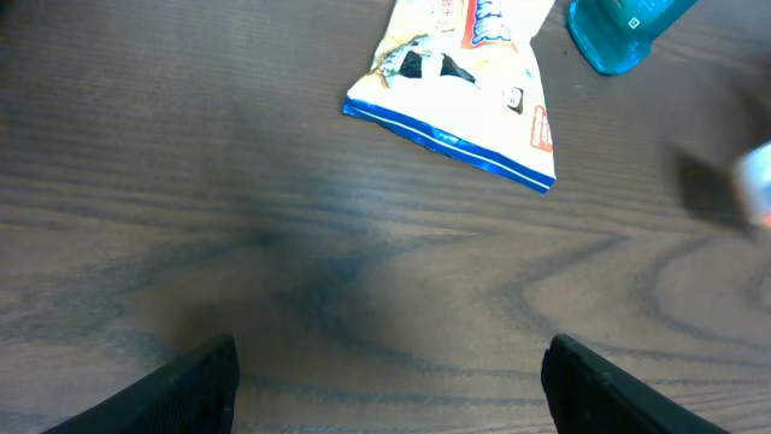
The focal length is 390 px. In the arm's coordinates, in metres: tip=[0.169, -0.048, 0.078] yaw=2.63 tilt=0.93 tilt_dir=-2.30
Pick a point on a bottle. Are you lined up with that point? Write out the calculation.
Bottle: pixel (614, 25)
Going straight down, the gripper lands at: (327, 377)
Error right in the picture ≈ 0.199 m
Error up in the picture ≈ 0.257 m
Picture right, in the arm's axes = (cos(yaw), sin(yaw)) = (cos(2.63), sin(2.63)) = (-0.872, 0.490)
Picture up, in the arm's axes = (-sin(yaw), cos(yaw)) = (-0.490, -0.872)
Move = error right × picture right + error up × picture up = 0.199 × (-0.872, 0.490) + 0.257 × (-0.490, -0.872) = (-0.299, -0.127) m
New position = tip + move = (0.169, -0.048) + (-0.299, -0.127) = (-0.130, -0.175) m
Length of the move = √((-0.299)² + (-0.127)²) = 0.325 m
Lined up (within 0.02 m)? 0.325 ≥ 0.02, so no
